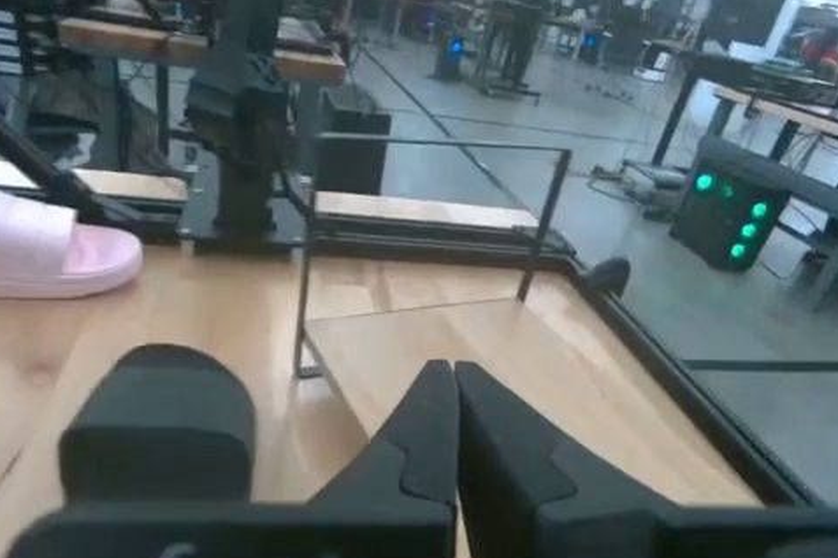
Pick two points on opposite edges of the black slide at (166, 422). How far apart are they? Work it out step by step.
True size ~ 8.8 cm
Edges: (72, 424), (253, 421)
Size in the image = sqrt((253 - 72)**2 + (424 - 421)**2) = 181 px
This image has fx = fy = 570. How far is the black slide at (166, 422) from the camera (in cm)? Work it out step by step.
Distance = focal length * true size / size in the image = 570 * 8.8 / 181 = 27.7 cm
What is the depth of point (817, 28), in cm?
305.6
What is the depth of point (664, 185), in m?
3.684
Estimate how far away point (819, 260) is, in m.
3.039
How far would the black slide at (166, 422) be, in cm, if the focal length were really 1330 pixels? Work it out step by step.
Distance = focal length * true size / size in the image = 1330 * 8.8 / 181 = 64.7 cm
